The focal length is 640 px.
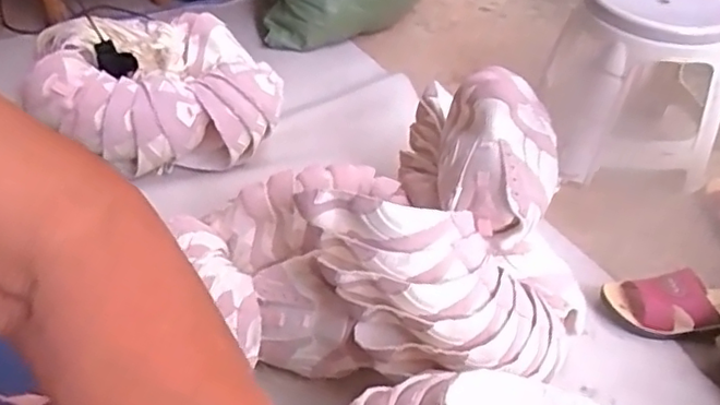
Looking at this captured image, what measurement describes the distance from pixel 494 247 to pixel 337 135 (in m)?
0.51

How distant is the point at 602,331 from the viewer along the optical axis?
35.67 inches

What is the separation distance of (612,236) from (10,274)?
988mm

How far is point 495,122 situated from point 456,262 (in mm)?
189

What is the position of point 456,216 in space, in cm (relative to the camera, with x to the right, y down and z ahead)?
(11.0, 1.6, 72.2)

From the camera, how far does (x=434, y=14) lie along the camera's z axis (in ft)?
5.47

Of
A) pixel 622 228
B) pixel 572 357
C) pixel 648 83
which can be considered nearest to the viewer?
pixel 572 357

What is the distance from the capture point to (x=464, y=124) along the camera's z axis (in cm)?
84.9

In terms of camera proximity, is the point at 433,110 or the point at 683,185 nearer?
the point at 433,110

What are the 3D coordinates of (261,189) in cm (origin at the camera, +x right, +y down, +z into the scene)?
(-12.8, -1.7, 83.6)

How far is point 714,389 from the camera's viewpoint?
2.726 feet

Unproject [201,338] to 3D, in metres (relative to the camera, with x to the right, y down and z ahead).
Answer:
(-0.063, 0.054, 0.257)

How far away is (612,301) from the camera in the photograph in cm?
92.4

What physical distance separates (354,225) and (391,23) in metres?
0.95

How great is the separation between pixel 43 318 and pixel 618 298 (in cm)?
84.2

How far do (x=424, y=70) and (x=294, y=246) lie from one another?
72.1 cm

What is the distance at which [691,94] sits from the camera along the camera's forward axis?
1.21m

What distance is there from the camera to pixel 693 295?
86.3cm

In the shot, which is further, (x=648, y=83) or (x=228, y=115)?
(x=648, y=83)

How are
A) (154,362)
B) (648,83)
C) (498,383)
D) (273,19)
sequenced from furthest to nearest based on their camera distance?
(273,19)
(648,83)
(498,383)
(154,362)

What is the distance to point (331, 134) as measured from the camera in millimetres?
1226

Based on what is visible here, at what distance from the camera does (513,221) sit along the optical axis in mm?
782

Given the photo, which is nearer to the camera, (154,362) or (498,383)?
(154,362)
